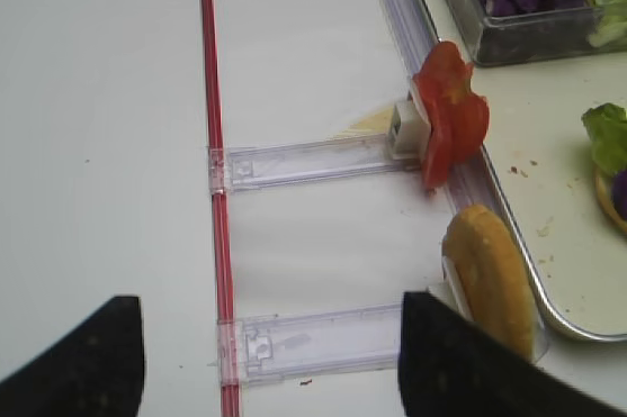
Q: What's the distance between the gripper's fingertips and the tray stand tomato slices at column 450, row 112? No need to be exact.
A: 28 centimetres
